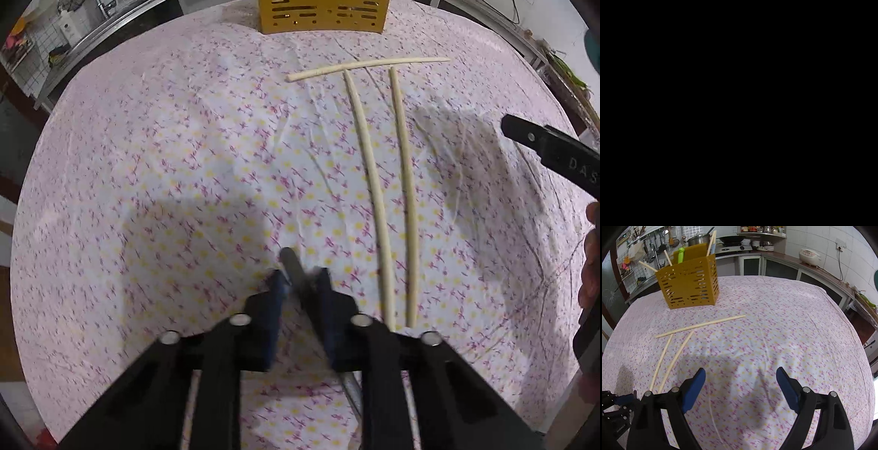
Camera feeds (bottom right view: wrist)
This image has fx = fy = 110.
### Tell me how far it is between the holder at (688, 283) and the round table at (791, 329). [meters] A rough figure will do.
Roughly 0.26 meters.

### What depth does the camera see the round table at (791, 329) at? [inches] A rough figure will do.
8 inches, roughly.

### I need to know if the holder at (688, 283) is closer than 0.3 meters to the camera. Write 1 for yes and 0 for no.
1

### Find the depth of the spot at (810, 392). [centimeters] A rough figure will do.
6 centimeters, roughly.

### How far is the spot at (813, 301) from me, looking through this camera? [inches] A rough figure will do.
It's 11 inches away.

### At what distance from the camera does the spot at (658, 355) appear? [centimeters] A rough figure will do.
It's about 17 centimeters away.

